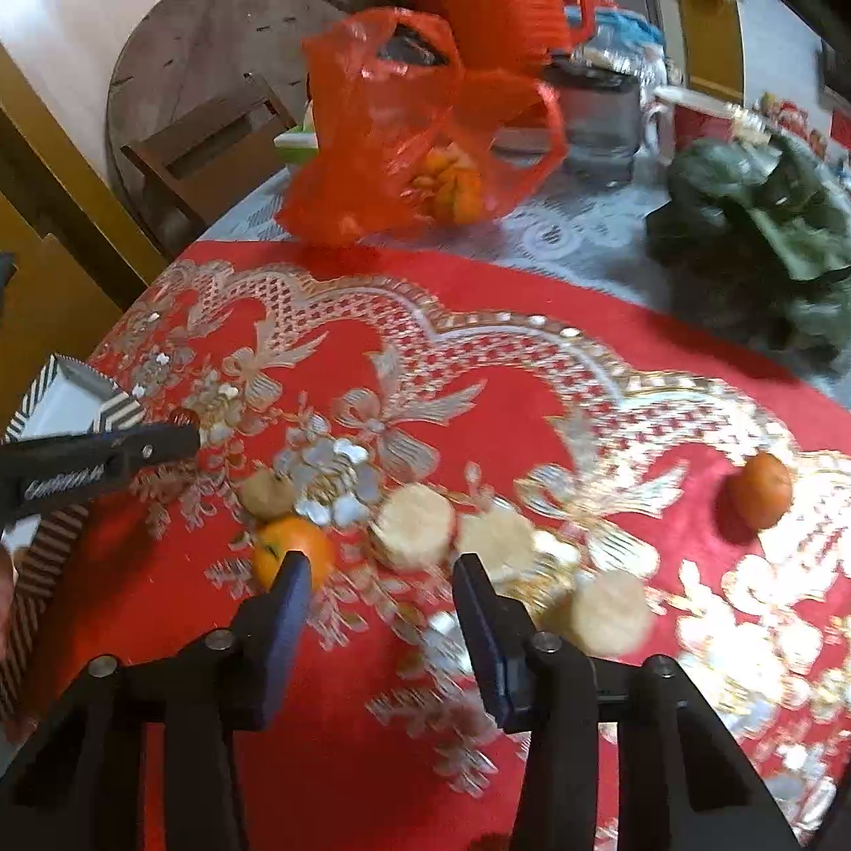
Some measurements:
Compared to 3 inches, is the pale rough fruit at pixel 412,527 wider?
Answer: No.
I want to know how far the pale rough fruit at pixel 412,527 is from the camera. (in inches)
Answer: 6.2
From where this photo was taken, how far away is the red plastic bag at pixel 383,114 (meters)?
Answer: 0.161
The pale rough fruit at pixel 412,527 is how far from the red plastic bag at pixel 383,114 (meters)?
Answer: 0.211
